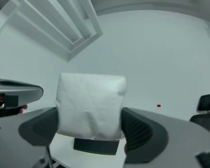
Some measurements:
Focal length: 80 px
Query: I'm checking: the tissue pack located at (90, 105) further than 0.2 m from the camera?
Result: No
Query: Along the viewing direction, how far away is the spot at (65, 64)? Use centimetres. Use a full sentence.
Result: The spot at (65, 64) has a depth from the camera of 102.5 cm.
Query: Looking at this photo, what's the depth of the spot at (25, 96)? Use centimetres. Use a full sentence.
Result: The distance between the lens and the spot at (25, 96) is 7.9 cm.
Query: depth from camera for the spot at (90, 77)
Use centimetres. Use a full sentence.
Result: The spot at (90, 77) sits 8.8 cm from the camera.
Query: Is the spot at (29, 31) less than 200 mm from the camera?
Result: No
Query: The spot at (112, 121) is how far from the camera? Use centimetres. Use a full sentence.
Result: From the lens, the spot at (112, 121) is about 8.1 cm away.
